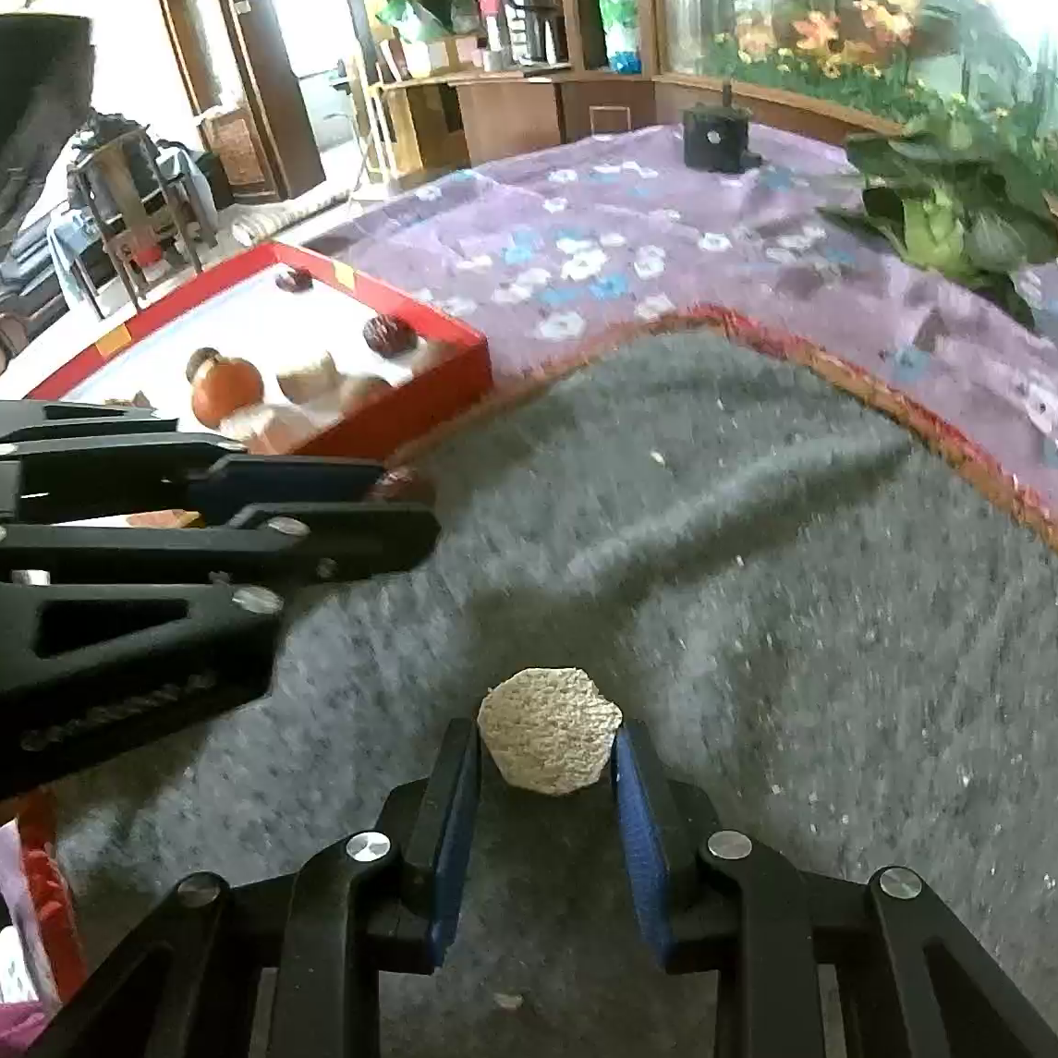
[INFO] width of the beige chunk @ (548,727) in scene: 29 mm
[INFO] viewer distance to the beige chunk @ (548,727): 126 mm
